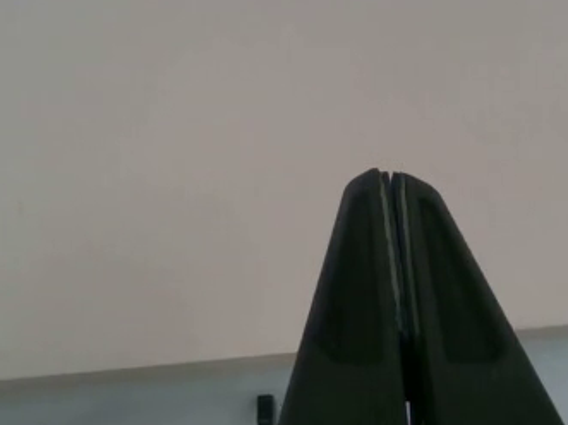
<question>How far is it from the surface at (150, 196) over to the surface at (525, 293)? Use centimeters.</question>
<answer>Approx. 24.9 cm.</answer>
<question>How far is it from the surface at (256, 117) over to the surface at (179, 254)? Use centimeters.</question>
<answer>Approx. 12.8 cm.</answer>
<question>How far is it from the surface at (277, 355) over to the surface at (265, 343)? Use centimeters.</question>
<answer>Approx. 1.0 cm.</answer>
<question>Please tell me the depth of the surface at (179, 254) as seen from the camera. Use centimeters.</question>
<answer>Approx. 35.9 cm.</answer>
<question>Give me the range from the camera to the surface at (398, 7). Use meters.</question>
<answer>Approx. 0.505 m.</answer>
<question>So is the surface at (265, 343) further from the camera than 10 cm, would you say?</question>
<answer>Yes.</answer>
